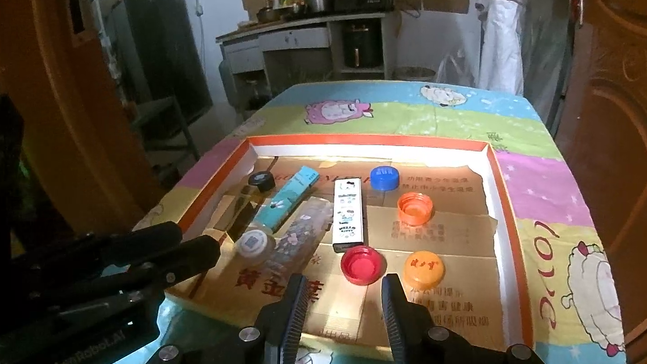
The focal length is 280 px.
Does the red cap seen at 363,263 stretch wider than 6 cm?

no

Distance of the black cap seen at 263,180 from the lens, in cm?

29.2

